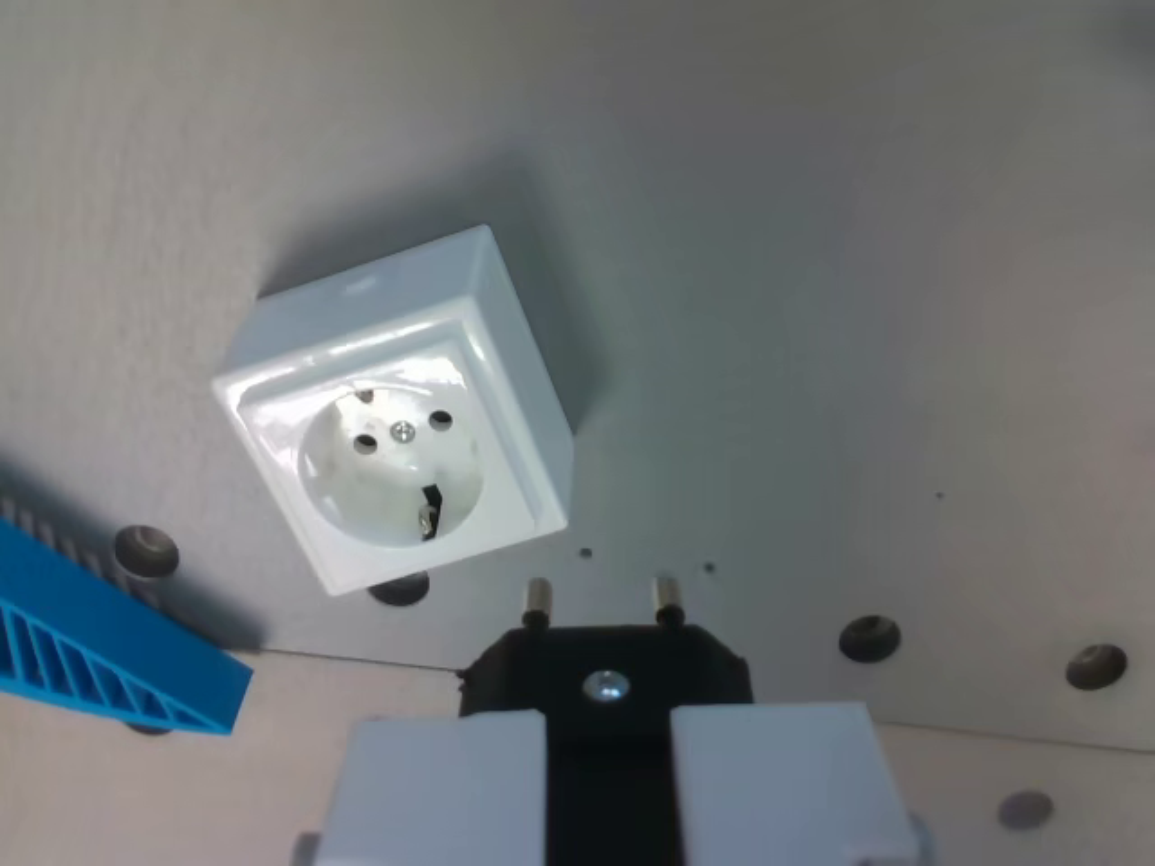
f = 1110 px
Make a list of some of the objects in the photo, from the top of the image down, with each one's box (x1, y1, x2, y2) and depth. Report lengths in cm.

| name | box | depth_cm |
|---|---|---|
| white power socket | [213, 226, 574, 594] | 25.1 |
| blue plastic part | [0, 521, 253, 734] | 28.2 |

